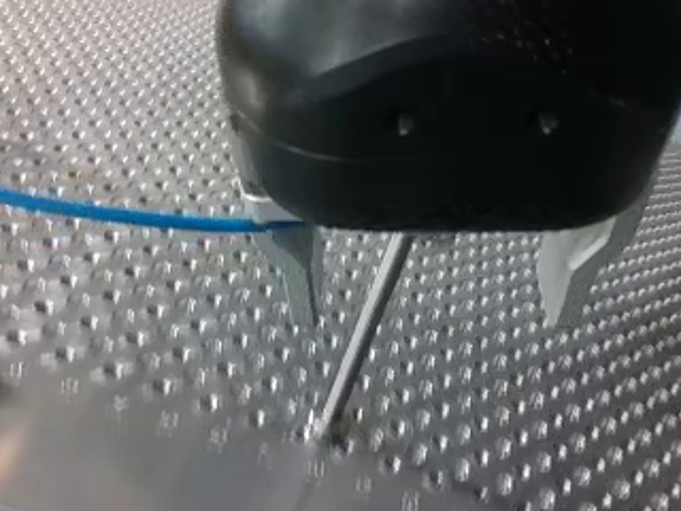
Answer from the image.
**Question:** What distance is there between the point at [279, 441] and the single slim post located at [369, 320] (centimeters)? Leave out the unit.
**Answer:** 7

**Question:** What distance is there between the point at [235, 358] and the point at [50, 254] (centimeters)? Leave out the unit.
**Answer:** 10

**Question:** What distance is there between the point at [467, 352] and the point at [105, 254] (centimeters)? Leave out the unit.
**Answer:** 19

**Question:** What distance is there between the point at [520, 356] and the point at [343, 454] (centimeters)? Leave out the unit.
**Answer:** 13

